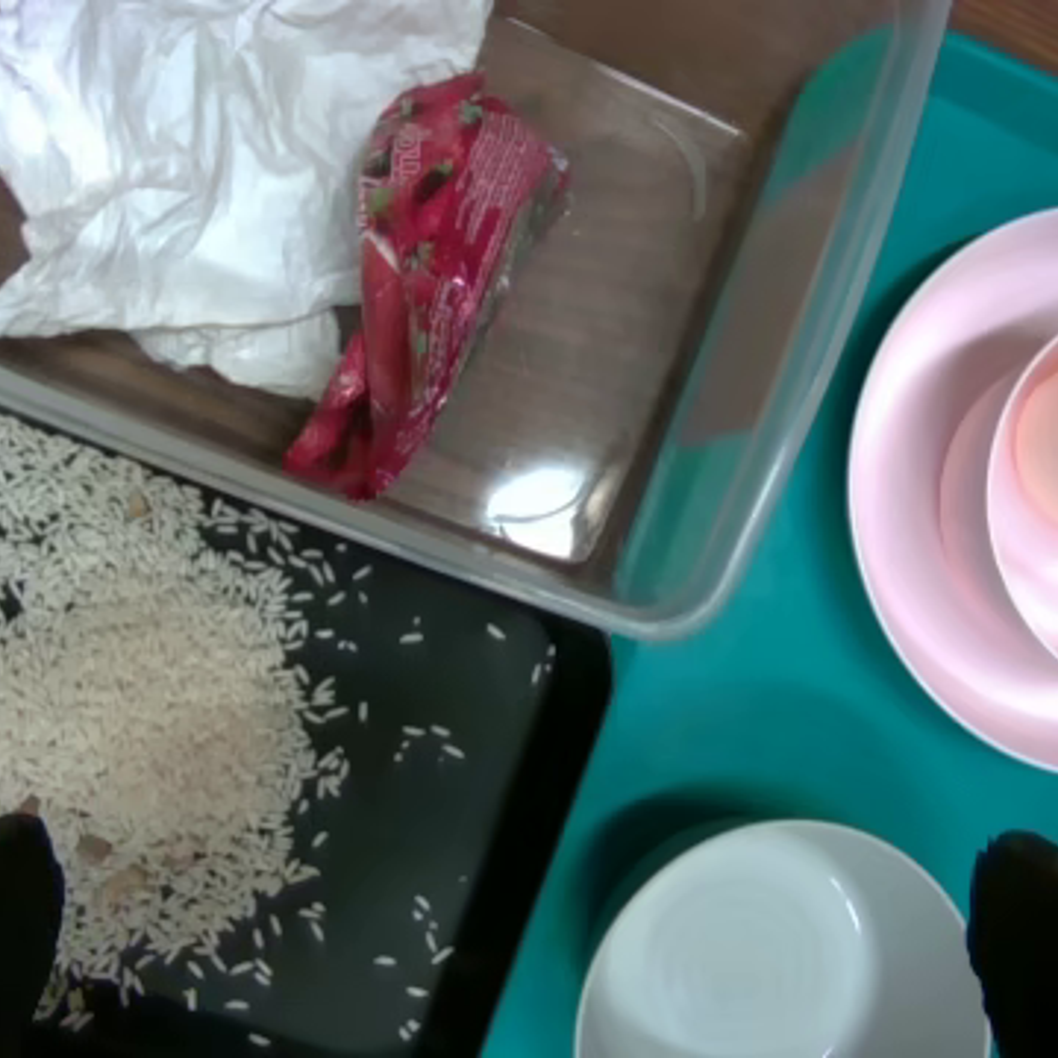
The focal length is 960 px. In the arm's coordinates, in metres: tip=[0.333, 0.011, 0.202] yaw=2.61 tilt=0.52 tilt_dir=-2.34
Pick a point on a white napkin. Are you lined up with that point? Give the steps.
White napkin: at (168, 116)
Going straight down, the gripper lands at: (425, 667)
Error right in the image ≈ -0.075 m
Error up in the image ≈ 0.153 m
Image right, in the arm's axes = (cos(yaw), sin(yaw)) = (cos(2.61), sin(2.61)) = (-0.862, 0.507)
Image up, in the arm's axes = (-sin(yaw), cos(yaw)) = (-0.507, -0.862)
Move = error right · image right + error up · image up = -0.075 · (-0.862, 0.507) + 0.153 · (-0.507, -0.862) = (-0.013, -0.170) m
Goal = tip + move = (0.333, 0.011) + (-0.013, -0.170) = (0.320, -0.159) m
Length of the move = √((-0.013)² + (-0.170)²) = 0.170 m
Lined up (within 0.02 m)? 0.170 ≥ 0.02, so no
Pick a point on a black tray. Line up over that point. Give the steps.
Black tray: at (442, 833)
Going straight down, the gripper lands at: (425, 667)
Error right in the image ≈ 0.006 m
Error up in the image ≈ -0.052 m
Image right, in the arm's axes = (cos(yaw), sin(yaw)) = (cos(2.61), sin(2.61)) = (-0.862, 0.507)
Image up, in the arm's axes = (-sin(yaw), cos(yaw)) = (-0.507, -0.862)
Move = error right · image right + error up · image up = 0.006 · (-0.862, 0.507) + (-0.052) · (-0.507, -0.862) = (0.021, 0.048) m
Goal = tip + move = (0.333, 0.011) + (0.021, 0.048) = (0.354, 0.059) m
Length of the move = √(0.021² + 0.048²) = 0.052 m
Already lined up (within 0.02 m)? 0.052 ≥ 0.02, so no
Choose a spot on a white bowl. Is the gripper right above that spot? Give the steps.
White bowl: at (783, 953)
Going straight down, the gripper lands at: (425, 667)
Error right in the image ≈ 0.117 m
Error up in the image ≈ -0.092 m
Image right, in the arm's axes = (cos(yaw), sin(yaw)) = (cos(2.61), sin(2.61)) = (-0.862, 0.507)
Image up, in the arm's axes = (-sin(yaw), cos(yaw)) = (-0.507, -0.862)
Move = error right · image right + error up · image up = 0.117 · (-0.862, 0.507) + (-0.092) · (-0.507, -0.862) = (-0.054, 0.139) m
Goal = tip + move = (0.333, 0.011) + (-0.054, 0.139) = (0.279, 0.150) m
Length of the move = √((-0.054)² + 0.139²) = 0.149 m
Lined up (within 0.02 m)? 0.149 ≥ 0.02, so no
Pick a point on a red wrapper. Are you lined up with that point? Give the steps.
Red wrapper: at (462, 174)
Going straight down, the gripper lands at: (425, 667)
Error right in the image ≈ 0.005 m
Error up in the image ≈ 0.139 m
Image right, in the arm's axes = (cos(yaw), sin(yaw)) = (cos(2.61), sin(2.61)) = (-0.862, 0.507)
Image up, in the arm's axes = (-sin(yaw), cos(yaw)) = (-0.507, -0.862)
Move = error right · image right + error up · image up = 0.005 · (-0.862, 0.507) + 0.139 · (-0.507, -0.862) = (-0.075, -0.117) m
Goal = tip + move = (0.333, 0.011) + (-0.075, -0.117) = (0.258, -0.106) m
Length of the move = √((-0.075)² + (-0.117)²) = 0.139 m
Lined up (within 0.02 m)? 0.139 ≥ 0.02, so no
